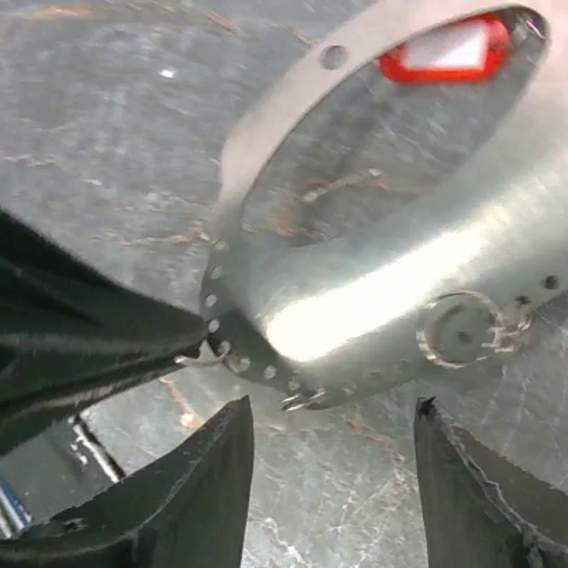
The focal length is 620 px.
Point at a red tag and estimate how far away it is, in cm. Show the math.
Pixel: (457, 53)
Endpoints: (386, 76), (510, 38)
Span in pixels = √((510 − 386)² + (76 − 38)²) = 130 px
Actual span ≈ 4.5 cm
Distance = focal length × actual span / span in pixels = 620 × 4.5 / 130 = 21.5 cm
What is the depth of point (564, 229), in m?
0.180
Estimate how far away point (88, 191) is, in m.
0.310
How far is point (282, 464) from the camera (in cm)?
23.4
